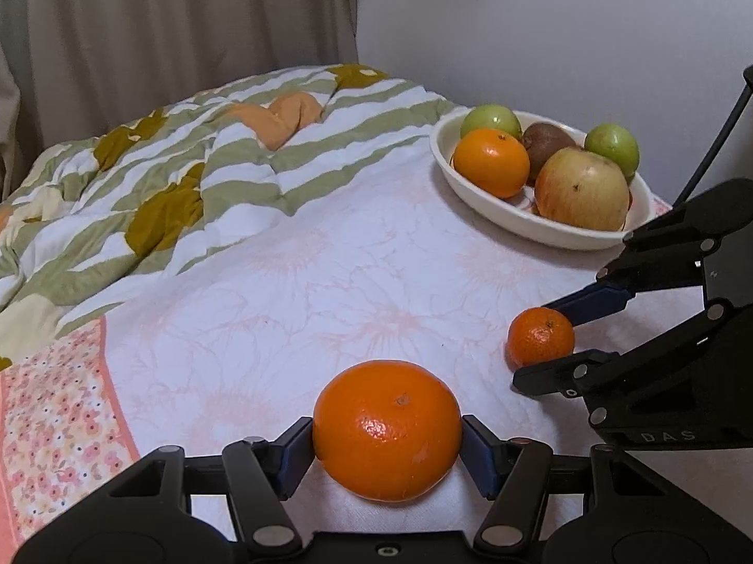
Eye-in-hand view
- Would getting the large orange at column 386, row 421 to the white fruit bowl at column 513, row 215 involve moving it closer to the camera or farther from the camera?
= farther
- In the picture, is the large orange at column 386, row 421 further left or further right than the white fruit bowl at column 513, row 215?
= left
- Is the large orange at column 386, row 421 more than 4cm wide from edge to edge?
= yes
- With the large orange at column 386, row 421 as the reference, is the white fruit bowl at column 513, row 215 down or up on screen?
= up
